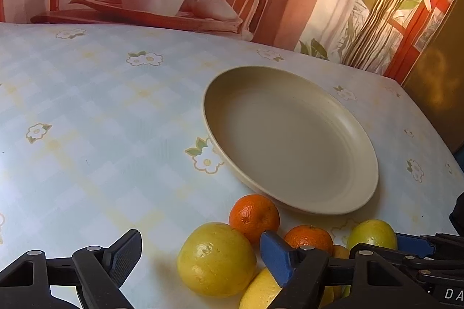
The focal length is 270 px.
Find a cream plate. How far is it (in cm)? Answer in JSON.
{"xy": [291, 142], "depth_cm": 26.5}
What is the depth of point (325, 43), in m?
0.539
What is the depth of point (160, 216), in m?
0.195
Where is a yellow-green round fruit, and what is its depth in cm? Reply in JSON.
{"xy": [216, 258], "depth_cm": 14.2}
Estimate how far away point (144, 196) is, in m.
0.201
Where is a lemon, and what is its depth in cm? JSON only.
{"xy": [263, 289], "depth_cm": 13.1}
